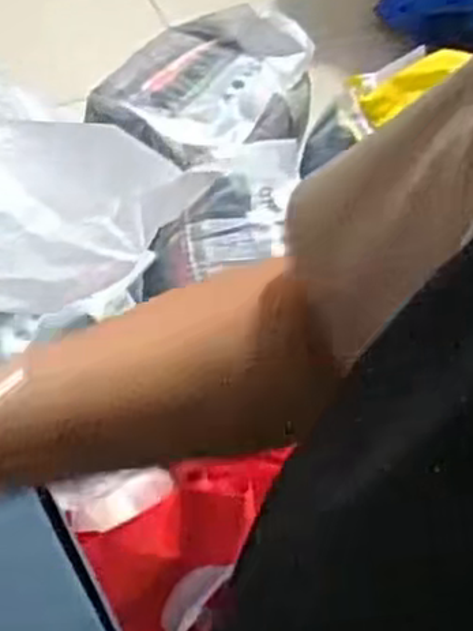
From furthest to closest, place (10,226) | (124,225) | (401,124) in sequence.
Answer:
(124,225)
(10,226)
(401,124)

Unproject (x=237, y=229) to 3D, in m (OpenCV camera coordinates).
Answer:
(0.001, -0.112, 1.243)

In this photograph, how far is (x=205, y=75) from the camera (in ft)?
4.617

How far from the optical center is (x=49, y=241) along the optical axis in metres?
0.666

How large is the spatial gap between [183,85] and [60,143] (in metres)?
0.728

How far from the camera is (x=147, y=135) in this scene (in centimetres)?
129.2

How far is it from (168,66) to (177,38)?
0.178ft

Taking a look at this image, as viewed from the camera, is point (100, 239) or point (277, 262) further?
point (100, 239)

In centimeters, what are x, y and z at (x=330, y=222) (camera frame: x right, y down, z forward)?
(3.7, -3.7, 38.2)

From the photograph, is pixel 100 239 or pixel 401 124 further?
pixel 100 239

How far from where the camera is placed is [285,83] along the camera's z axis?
141.8 cm

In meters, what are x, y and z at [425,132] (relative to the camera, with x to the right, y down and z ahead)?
(0.067, -0.065, 0.344)

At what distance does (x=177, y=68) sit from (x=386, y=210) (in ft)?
3.672

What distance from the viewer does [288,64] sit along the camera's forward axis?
1423 millimetres

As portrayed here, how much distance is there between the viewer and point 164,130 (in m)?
1.309

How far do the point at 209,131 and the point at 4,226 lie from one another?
2.382 feet

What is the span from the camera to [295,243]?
39.2 centimetres

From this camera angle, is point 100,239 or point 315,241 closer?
point 315,241

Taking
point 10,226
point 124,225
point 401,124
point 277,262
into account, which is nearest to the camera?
point 401,124

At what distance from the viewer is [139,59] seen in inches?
55.88

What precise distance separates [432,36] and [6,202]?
1569mm

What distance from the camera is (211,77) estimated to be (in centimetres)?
140.8

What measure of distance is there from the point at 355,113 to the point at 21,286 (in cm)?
81.4
